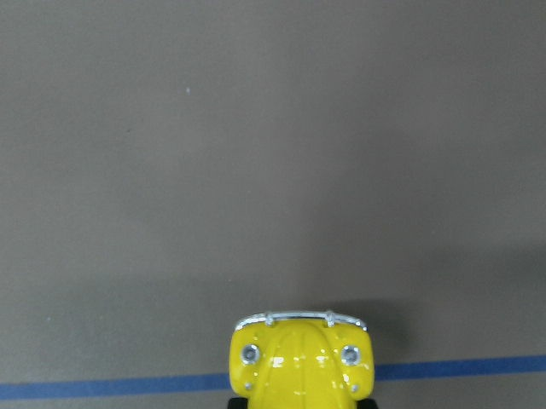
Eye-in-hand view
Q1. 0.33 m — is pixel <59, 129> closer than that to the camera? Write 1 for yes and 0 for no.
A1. 1

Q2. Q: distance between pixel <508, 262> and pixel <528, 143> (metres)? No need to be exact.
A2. Approx. 0.06 m

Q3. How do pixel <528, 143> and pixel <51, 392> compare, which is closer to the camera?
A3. Pixel <528, 143>

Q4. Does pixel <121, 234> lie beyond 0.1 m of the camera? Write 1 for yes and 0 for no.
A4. 1

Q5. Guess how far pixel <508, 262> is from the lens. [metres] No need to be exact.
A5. Approx. 0.18 m

